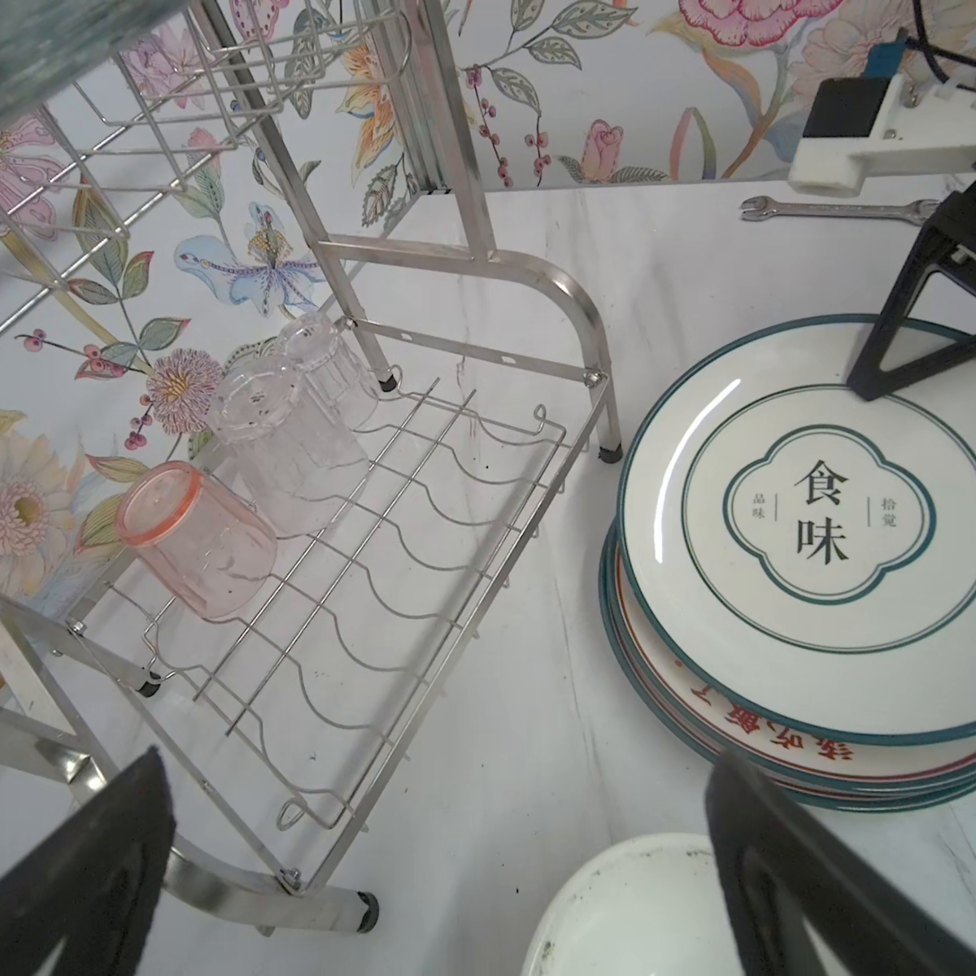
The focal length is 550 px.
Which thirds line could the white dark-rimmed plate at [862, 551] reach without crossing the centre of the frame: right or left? Right
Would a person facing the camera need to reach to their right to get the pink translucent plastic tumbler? Yes
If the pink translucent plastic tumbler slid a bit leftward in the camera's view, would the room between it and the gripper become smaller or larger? Larger
